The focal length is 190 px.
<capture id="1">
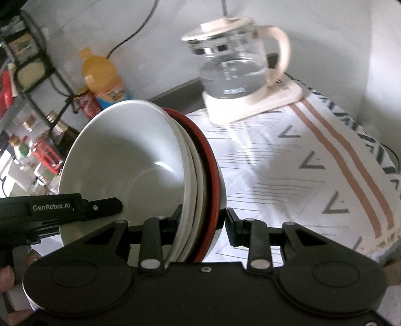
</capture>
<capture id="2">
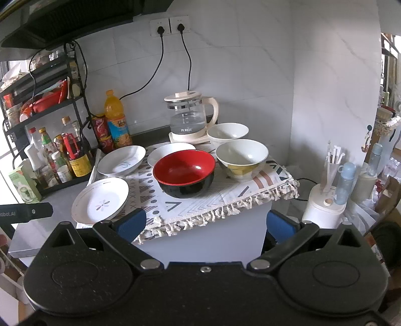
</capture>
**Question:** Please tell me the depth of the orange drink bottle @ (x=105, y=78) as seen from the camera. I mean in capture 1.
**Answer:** 35.6 centimetres

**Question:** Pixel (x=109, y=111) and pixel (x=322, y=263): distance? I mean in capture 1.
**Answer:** 17.1 centimetres

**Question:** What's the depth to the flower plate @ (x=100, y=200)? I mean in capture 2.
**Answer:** 51.4 centimetres

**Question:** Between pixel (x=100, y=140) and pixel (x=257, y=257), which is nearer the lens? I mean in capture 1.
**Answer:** Pixel (x=257, y=257)

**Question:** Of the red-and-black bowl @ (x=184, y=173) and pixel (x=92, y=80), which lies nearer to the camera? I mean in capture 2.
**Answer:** The red-and-black bowl @ (x=184, y=173)

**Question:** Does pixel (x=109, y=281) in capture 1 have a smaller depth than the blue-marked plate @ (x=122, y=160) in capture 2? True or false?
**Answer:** True

